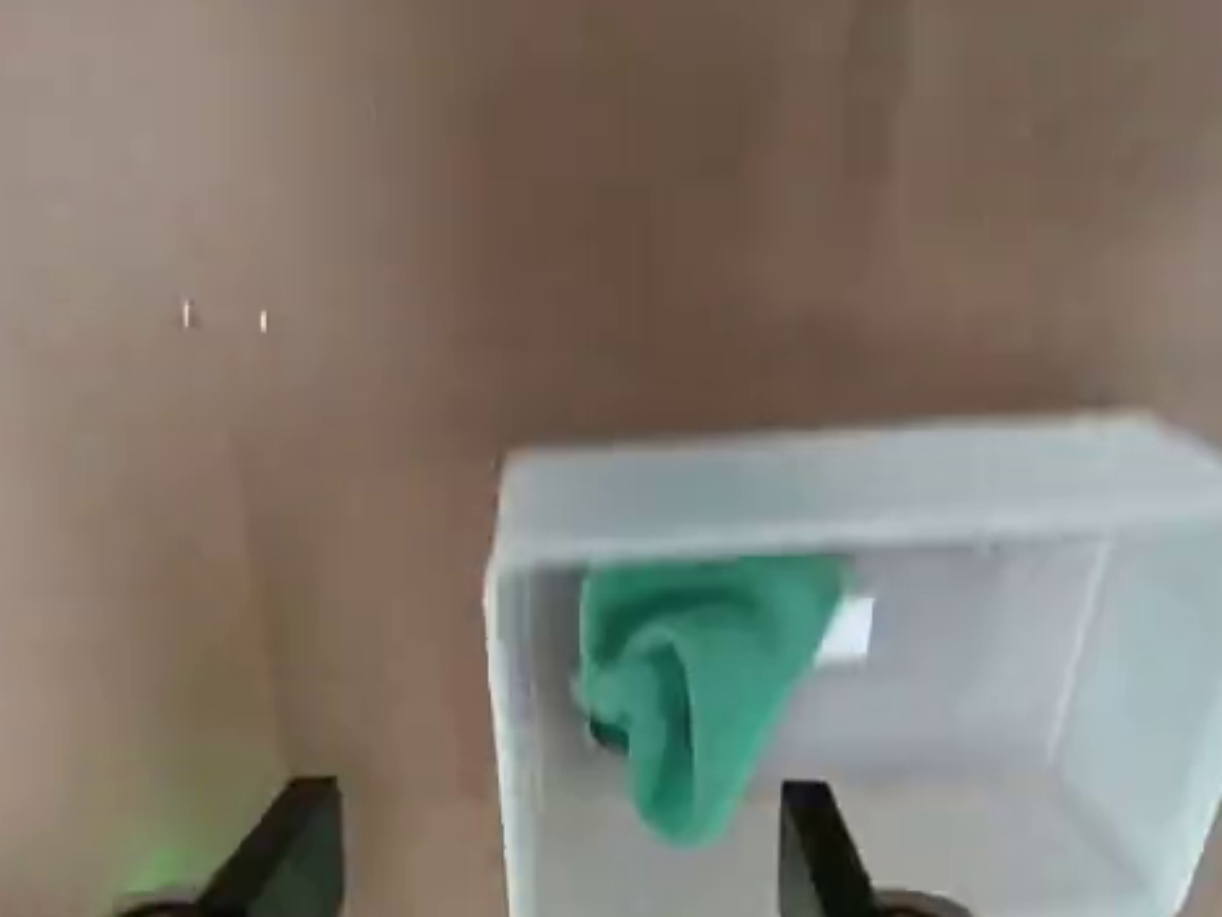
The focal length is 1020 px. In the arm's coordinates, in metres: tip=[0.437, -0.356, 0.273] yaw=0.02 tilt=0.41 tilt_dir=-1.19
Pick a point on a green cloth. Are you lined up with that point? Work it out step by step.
Green cloth: pixel (698, 654)
Where the gripper would land: (499, 276)
Error right in the picture ≈ 0.073 m
Error up in the picture ≈ -0.153 m
Picture right, in the arm's axes = (cos(yaw), sin(yaw)) = (cos(0.02), sin(0.02)) = (1.000, 0.020)
Picture up, in the arm's axes = (-sin(yaw), cos(yaw)) = (-0.020, 1.000)
Move = error right * picture right + error up * picture up = 0.073 * (1.000, 0.020) + (-0.153) * (-0.020, 1.000) = (0.076, -0.152) m
New position = tip + move = (0.437, -0.356) + (0.076, -0.152) = (0.513, -0.508) m
Distance to move = sqrt(0.076^2 + (-0.152)^2) = 0.170 m
Lined up (within 0.02 m)? 0.170 >= 0.02, so no
